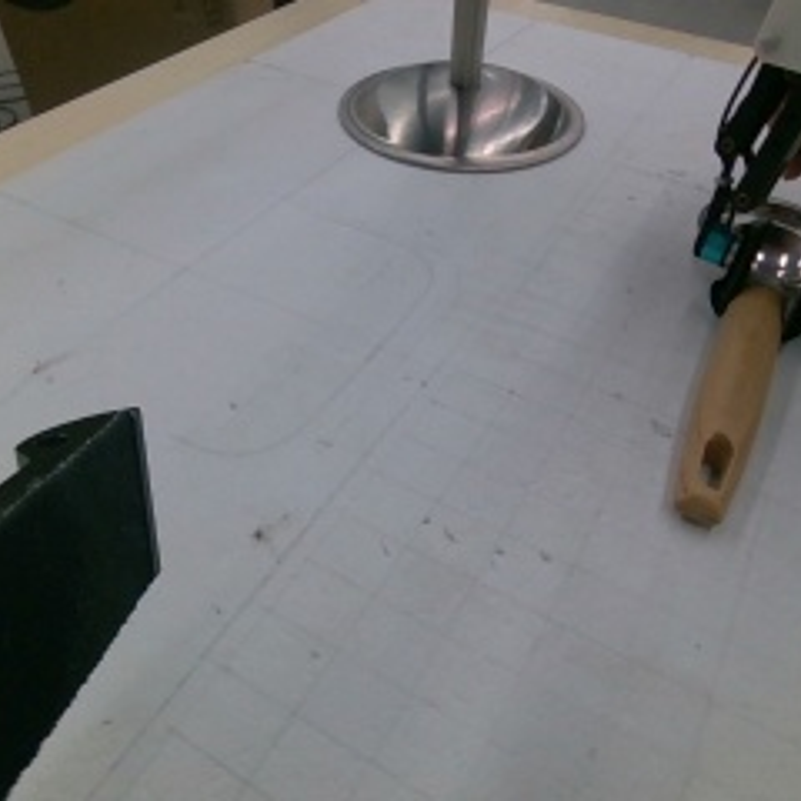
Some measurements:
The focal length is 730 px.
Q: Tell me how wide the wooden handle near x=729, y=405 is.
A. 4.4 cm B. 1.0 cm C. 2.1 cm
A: C
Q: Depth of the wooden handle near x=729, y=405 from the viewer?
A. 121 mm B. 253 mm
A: B
